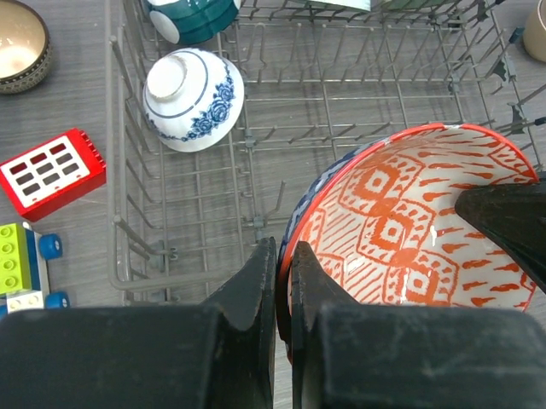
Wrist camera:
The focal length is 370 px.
Question: For this image, determine the depth of the surface at x=104, y=351. No need to be exact. Don't use digits.
Answer: Thirty-two millimetres.

Question: Report the depth value at the blue-floral bowl at x=191, y=90. No need to be exact. Don't use digits.
Answer: Three hundred sixty-nine millimetres.

Question: how far away is the surface at x=175, y=151 from the camera in this shot
No need to be exact. Don't use digits.
Answer: Four hundred forty-nine millimetres.

Question: the depth at the surface at x=157, y=43? No need to be exact. Don't use digits.
Answer: Four hundred seventy millimetres.

Question: Please verify whether the lens is less than 170 millimetres from the surface at x=171, y=133. Write 1 for yes and 0 for no.
Answer: 0

Question: Which of these two is further from the camera: the surface at x=241, y=310, the surface at x=308, y=92?
Answer: The surface at x=308, y=92.

Question: Could you estimate how far the surface at x=463, y=192 is from the camera? No need to be exact. Don't use digits.
Answer: One hundred sixty-three millimetres.

